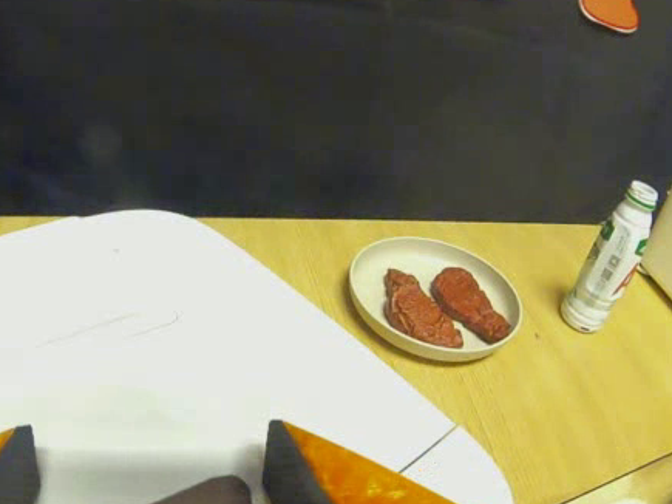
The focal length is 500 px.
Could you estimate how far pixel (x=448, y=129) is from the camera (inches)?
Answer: 28.8 in.
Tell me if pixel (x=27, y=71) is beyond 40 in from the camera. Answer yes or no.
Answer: No.
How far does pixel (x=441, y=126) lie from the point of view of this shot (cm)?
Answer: 72.5 cm.
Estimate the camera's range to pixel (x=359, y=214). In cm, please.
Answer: 79.4 cm.
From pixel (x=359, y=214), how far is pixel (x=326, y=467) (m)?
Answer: 0.680 m.
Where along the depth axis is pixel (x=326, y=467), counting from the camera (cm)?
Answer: 12.9 cm.
